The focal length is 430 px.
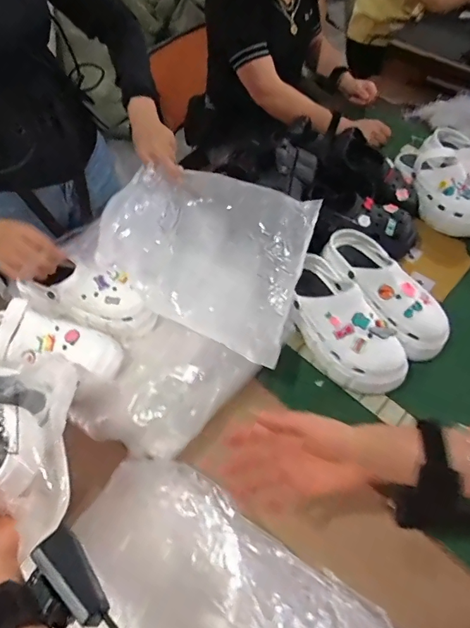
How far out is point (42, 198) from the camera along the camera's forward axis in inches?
30.45

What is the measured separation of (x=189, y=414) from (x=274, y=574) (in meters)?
0.214

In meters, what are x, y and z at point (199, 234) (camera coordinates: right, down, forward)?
(-0.060, -0.135, 0.700)

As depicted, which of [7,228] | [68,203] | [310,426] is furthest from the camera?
[68,203]

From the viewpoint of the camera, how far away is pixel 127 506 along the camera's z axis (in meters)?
0.569

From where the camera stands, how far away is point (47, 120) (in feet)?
2.372

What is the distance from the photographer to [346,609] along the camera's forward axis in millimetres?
570

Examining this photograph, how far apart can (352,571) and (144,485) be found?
29.1cm

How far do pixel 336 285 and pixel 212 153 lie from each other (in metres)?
0.927

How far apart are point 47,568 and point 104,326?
0.435 m

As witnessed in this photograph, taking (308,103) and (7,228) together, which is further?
(308,103)

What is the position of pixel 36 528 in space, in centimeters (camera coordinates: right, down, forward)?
(-19.4, 20.2, 43.7)

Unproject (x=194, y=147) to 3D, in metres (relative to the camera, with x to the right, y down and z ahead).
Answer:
(-0.149, -0.608, 1.484)

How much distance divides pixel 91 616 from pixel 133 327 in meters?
0.427

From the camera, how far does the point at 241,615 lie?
0.518 meters

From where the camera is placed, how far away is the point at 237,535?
0.558 meters

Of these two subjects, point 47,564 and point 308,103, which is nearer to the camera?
point 47,564

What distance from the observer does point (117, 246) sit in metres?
0.638

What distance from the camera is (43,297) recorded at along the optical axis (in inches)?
28.85

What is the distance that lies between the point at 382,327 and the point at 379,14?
1.637 meters

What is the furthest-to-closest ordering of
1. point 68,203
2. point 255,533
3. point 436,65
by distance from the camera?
point 436,65
point 68,203
point 255,533

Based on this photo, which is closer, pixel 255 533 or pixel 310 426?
pixel 310 426

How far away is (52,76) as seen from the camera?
28.06 inches
